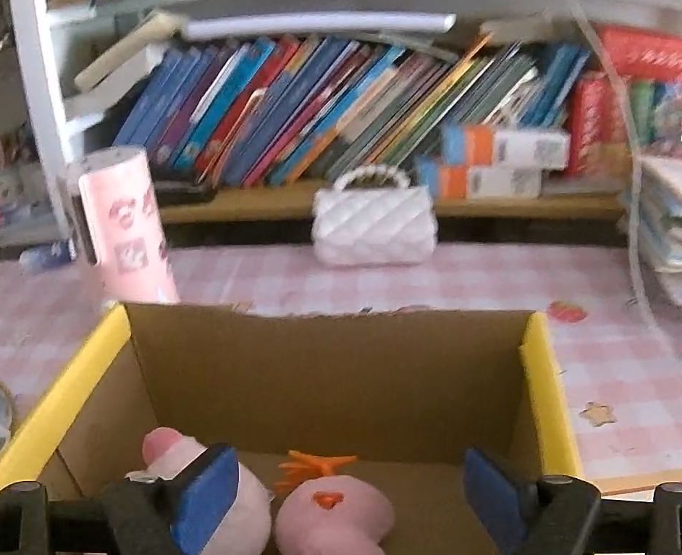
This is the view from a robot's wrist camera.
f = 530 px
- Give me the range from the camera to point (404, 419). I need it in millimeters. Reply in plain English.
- The distance from the camera to point (404, 419) is 304 millimeters.
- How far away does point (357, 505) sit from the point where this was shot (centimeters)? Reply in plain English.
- In this image, the depth of point (357, 505) is roughly 25 centimeters.
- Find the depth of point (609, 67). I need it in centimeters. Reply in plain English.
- Point (609, 67) lies at roughly 59 centimeters from the camera.
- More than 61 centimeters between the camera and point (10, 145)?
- yep
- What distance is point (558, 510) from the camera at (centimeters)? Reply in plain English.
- Point (558, 510) appears at a camera distance of 8 centimeters.
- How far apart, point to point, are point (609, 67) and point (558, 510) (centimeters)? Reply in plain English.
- Between point (609, 67) and point (558, 510), the distance is 66 centimeters.
